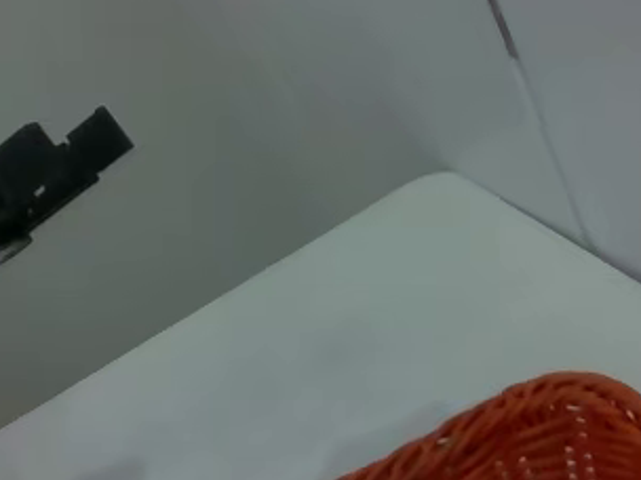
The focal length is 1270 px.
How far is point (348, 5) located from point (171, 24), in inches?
Looks like 16.0 in.
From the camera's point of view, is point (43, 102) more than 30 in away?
yes
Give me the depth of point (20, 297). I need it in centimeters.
It's roughly 119.6 cm from the lens.
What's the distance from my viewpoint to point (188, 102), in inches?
That's 46.7 in.
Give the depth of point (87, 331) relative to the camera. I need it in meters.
1.233 m, roughly.
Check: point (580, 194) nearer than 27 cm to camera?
no
